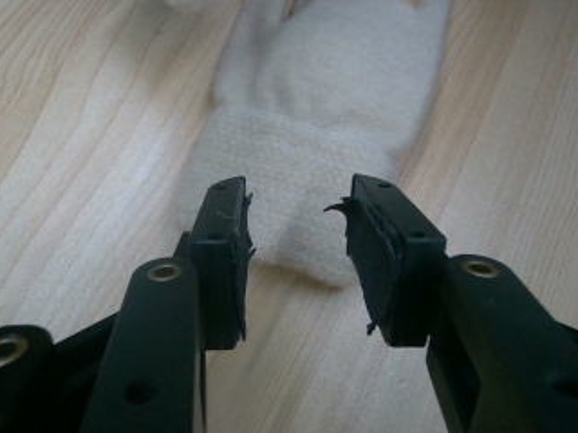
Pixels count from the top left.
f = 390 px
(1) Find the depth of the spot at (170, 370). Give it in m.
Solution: From where the picture was taken, the spot at (170, 370) is about 0.051 m away.
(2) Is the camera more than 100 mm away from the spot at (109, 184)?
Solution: Yep.
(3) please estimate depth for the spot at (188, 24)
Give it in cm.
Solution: From the lens, the spot at (188, 24) is about 18.3 cm away.
